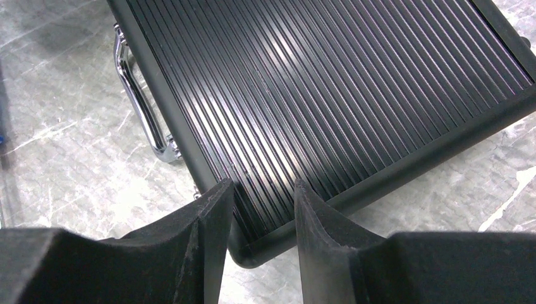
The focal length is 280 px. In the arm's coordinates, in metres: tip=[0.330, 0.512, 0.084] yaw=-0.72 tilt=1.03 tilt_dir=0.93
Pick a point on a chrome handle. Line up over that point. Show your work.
Chrome handle: at (170, 154)
Spot straight below the gripper: (264, 185)
Gap right in the image ≈ -0.083 m
Gap up in the image ≈ 0.026 m
Image right, in the arm's axes = (cos(yaw), sin(yaw)) = (cos(-0.72), sin(-0.72)) = (0.752, -0.659)
Image up, in the arm's axes = (-sin(yaw), cos(yaw)) = (0.659, 0.752)
Move = gap right × image right + gap up × image up = -0.083 × (0.752, -0.659) + 0.026 × (0.659, 0.752) = (-0.045, 0.074) m
New position = tip + move = (0.330, 0.512) + (-0.045, 0.074) = (0.285, 0.586) m
Length of the move = √((-0.045)² + 0.074²) = 0.087 m
Lined up before the move (within 0.02 m)? 0.087 ≥ 0.02, so no
